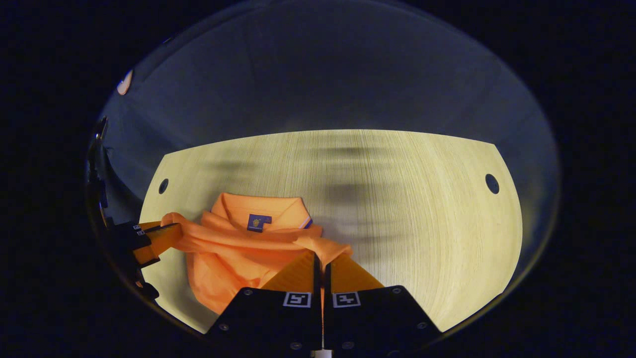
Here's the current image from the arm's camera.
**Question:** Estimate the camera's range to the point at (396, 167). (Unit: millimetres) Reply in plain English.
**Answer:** The point at (396, 167) has a depth from the camera of 250 mm.

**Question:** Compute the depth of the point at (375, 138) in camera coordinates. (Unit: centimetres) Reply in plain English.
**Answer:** From the lens, the point at (375, 138) is about 28.9 cm away.

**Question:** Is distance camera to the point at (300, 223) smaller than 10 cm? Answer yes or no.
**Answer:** No

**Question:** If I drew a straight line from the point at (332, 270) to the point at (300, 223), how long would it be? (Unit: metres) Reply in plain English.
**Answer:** The point at (300, 223) lies at a distance from the point at (332, 270) of about 0.118 m.

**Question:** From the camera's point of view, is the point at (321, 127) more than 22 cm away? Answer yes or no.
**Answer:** Yes

